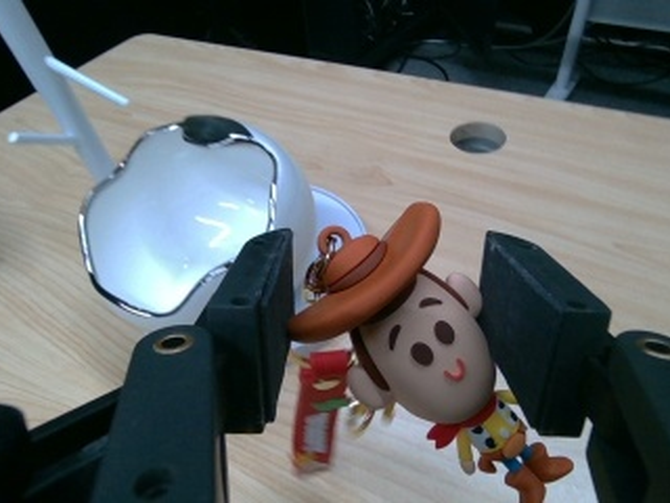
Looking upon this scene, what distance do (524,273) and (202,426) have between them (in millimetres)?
63

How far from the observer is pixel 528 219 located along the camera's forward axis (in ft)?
1.099

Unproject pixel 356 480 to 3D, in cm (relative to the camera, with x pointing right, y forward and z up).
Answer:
(1.1, 23.0, -11.7)

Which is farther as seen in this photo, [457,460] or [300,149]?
[300,149]

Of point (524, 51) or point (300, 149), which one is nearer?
point (300, 149)

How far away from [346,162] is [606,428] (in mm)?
358

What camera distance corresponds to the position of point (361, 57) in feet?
5.226

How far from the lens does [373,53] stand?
1625 millimetres

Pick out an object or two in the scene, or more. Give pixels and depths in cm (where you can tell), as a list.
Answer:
- peg [86,80]: 30.4 cm
- metal ring [327,252]

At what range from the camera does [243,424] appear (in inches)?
3.20

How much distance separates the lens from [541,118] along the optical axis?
41.6 centimetres

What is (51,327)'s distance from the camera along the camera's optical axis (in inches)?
12.86

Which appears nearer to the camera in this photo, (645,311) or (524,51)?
(645,311)

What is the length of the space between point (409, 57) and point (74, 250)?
5.635 feet

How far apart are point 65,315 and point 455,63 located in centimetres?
175.2

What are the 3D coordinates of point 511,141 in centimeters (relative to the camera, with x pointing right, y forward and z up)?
(15.7, 39.8, 9.8)

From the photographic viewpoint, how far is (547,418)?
79 millimetres

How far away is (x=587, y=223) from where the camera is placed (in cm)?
32.4
